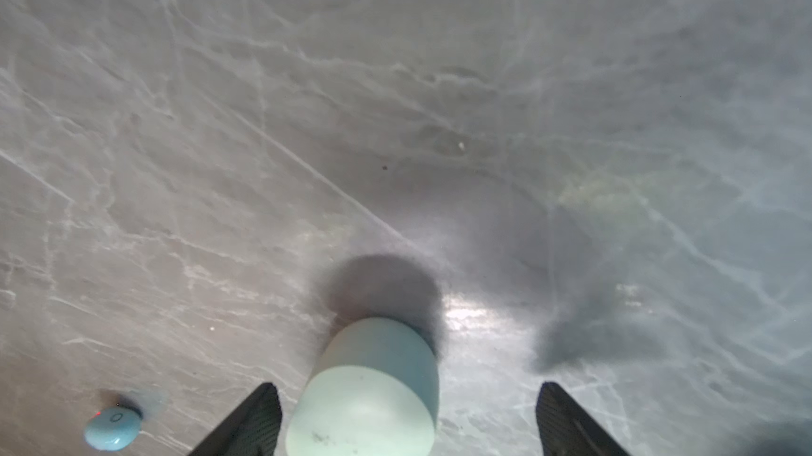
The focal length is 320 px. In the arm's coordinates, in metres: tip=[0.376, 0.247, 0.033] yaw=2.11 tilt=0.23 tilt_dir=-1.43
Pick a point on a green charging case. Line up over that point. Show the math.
Green charging case: at (361, 414)
Where the gripper would land: (404, 398)
Gap right in the image ≈ -0.012 m
Gap up in the image ≈ 0.000 m
Image right, in the arm's axes = (cos(yaw), sin(yaw)) = (cos(2.11), sin(2.11)) = (-0.513, 0.858)
Image up, in the arm's axes = (-sin(yaw), cos(yaw)) = (-0.858, -0.513)
Move = gap right × image right + gap up × image up = -0.012 × (-0.513, 0.858) + 0.000 × (-0.858, -0.513) = (0.006, -0.010) m
Goal = tip + move = (0.376, 0.247) + (0.006, -0.010) = (0.382, 0.237) m
Distance to move = √(0.006² + (-0.010)²) = 0.012 m
Lined up already (within 0.02 m)? 0.012 < 0.02, so yes
